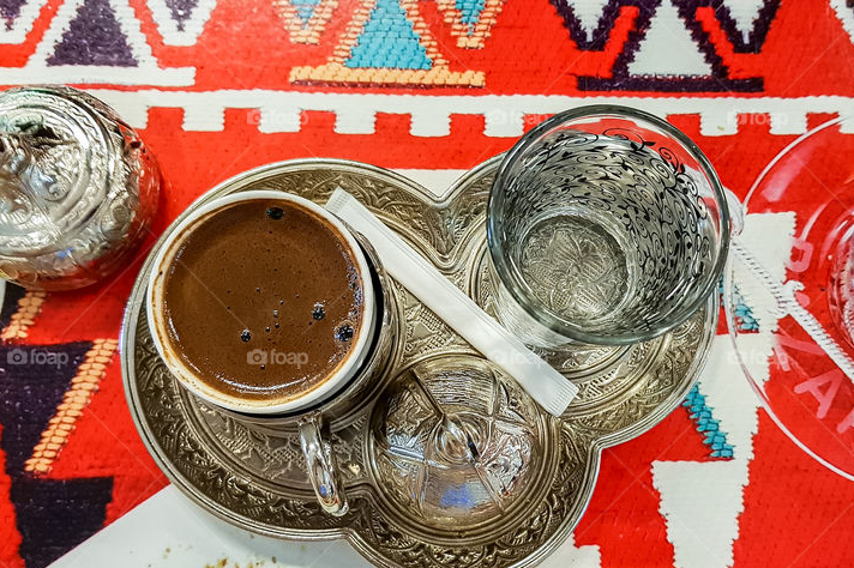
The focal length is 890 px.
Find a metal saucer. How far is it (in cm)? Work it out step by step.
Position in the image: (370, 523)
Edges: (130, 408), (691, 384)
Span in pixels = √((691 - 130)² + (408 - 384)²) = 562 px
Real span ≈ 16.3 cm
Depth = focal length × real span / span in pixels = 890 × 16.3 / 562 = 25.8 cm
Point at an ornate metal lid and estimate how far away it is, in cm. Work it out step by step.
Position in the image: (459, 446)
Edges: (404, 372), (515, 518)
Span in pixels = √((515 - 404)² + (518 - 372)²) = 183 px
Real span ≈ 5.3 cm
Depth = focal length × real span / span in pixels = 890 × 5.3 / 183 = 25.8 cm
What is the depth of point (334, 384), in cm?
22.6
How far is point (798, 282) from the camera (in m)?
0.264
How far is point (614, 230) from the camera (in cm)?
26.4
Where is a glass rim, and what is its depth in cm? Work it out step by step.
Position in the image: (522, 289)
Edges: (495, 174), (719, 277)
Span in pixels = √((719 - 495)² + (277 - 174)²) = 247 px
Real span ≈ 6.5 cm
Depth = focal length × real span / span in pixels = 890 × 6.5 / 247 = 23.4 cm
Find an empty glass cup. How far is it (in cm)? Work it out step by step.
Position in the image: (605, 228)
Edges: (506, 326), (691, 142)
Span in pixels = √((691 - 506)² + (326 - 142)²) = 261 px
Real span ≈ 7.3 cm
Depth = focal length × real span / span in pixels = 890 × 7.3 / 261 = 24.9 cm
